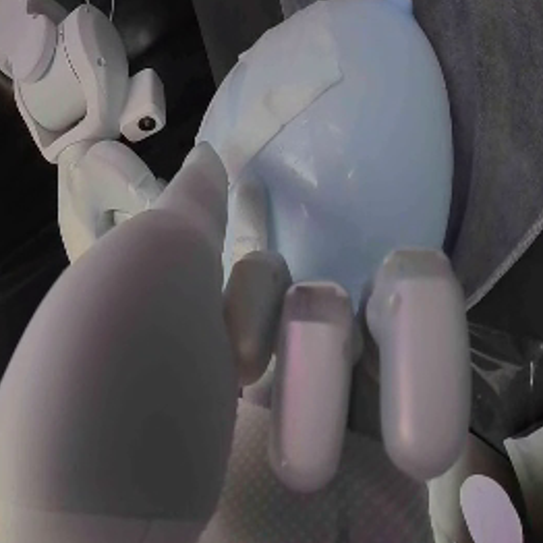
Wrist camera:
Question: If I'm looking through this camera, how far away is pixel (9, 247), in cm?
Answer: Roughly 106.5 cm.

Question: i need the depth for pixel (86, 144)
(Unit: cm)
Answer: I'd say 19.2 cm.

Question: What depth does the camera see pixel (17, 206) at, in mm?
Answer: 952 mm or so.

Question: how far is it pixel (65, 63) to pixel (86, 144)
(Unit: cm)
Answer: That's roughly 6.0 cm.

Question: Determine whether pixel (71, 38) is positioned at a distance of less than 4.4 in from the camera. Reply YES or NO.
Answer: NO.

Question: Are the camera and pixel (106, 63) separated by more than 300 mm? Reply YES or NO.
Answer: NO.

